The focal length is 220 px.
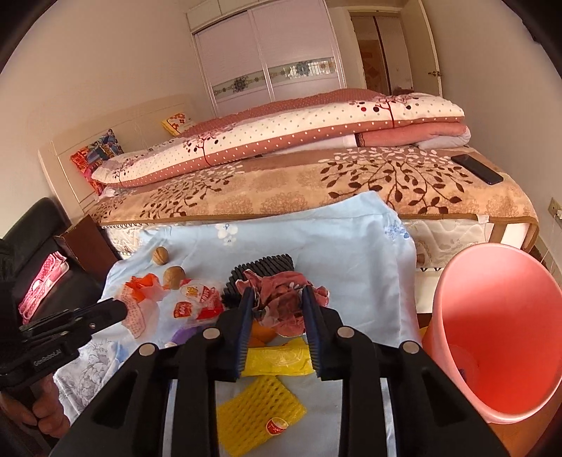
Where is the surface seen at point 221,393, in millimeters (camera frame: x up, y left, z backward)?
(-152, 56, -167)

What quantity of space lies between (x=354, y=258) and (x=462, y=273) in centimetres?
15.0

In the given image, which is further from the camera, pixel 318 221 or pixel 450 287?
pixel 318 221

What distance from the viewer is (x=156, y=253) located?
13.87 inches

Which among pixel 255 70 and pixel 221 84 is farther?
pixel 221 84

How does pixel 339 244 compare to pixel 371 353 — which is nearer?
pixel 371 353

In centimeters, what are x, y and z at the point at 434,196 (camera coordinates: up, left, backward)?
(8.3, -30.5, -34.0)

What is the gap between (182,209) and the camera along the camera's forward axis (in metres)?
0.552

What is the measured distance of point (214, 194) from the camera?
548 mm

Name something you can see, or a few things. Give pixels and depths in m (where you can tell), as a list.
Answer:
- pink bin [492, 327]
- yellow bag [278, 359]: 0.167 m
- bed [316, 183]: 0.456 m
- yellow foam net [256, 411]
- crumpled dark-red wrapper [281, 299]: 0.127 m

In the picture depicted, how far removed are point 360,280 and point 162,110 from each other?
2.286 metres

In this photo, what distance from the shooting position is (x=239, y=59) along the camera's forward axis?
6.540 feet

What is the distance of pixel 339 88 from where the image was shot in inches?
77.27

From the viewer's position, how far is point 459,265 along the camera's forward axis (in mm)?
184

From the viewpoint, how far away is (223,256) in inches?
13.60

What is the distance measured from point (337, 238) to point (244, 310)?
24.2cm

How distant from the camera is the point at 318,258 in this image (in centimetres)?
29.5

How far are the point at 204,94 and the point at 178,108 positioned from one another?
0.670 meters
